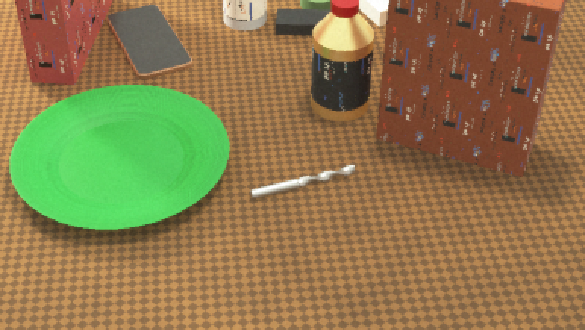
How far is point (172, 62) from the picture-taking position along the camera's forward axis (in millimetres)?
1180

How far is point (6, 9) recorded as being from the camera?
128.2cm

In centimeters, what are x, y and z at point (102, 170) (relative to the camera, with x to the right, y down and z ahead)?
(-20.7, 0.6, 103.8)

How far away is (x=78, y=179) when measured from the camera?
102.6 cm

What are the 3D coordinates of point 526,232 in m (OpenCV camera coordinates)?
(0.235, 0.067, 0.983)

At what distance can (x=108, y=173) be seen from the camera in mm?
1034

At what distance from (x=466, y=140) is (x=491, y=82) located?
3.28 inches

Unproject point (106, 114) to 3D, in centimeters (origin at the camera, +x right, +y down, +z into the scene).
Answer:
(-21.5, -5.9, 110.4)

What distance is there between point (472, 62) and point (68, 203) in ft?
1.43

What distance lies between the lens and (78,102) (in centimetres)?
110.7

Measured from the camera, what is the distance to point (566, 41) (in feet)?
4.05

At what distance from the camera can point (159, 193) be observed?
39.82 inches

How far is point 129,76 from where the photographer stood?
1172 millimetres

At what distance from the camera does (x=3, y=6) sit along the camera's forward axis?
4.223 feet
